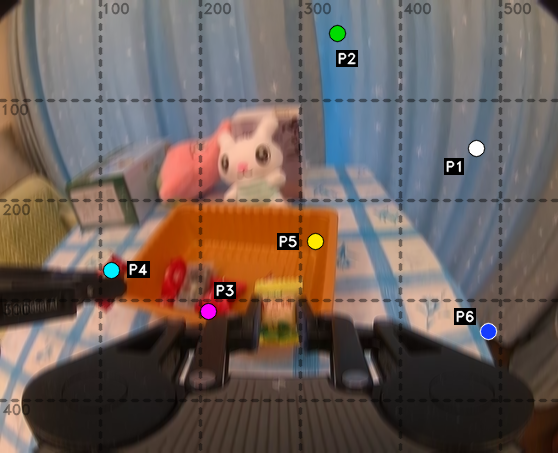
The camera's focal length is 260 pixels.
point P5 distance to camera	0.392 m
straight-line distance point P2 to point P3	0.684 m
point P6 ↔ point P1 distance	0.935 m
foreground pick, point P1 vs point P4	Point P4
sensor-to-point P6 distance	0.906 m
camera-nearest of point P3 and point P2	Point P3
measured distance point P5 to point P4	0.287 m
